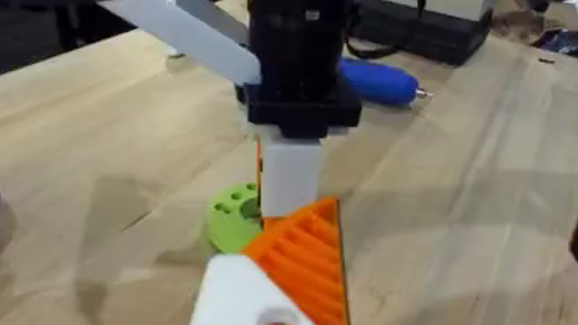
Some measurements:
Prompt: Can you tell how far point (274,63) is from the camera, in centimeters? Just the number.
Response: 28.8

Prompt: I need to know: is point (71,169) nearer the camera than point (88,74) is? True or false?
Response: true

Prompt: depth of point (189,257)
Use centimeters. Just the number.
Response: 39.8

Prompt: camera to point (83,186) distance pls
Use centimeters. Just the number.
Response: 47.2

Prompt: Using depth, how far is point (83,186) from point (154,106), in centimeters? Just the number.
Response: 16.3

Prompt: From where this photo was taken, how far away is point (34,262), in centimeters? Just the number.
Response: 38.8

Prompt: How far away does point (154,106) sit from the point where this was shot, in centimeters? Just the number.
Response: 60.7

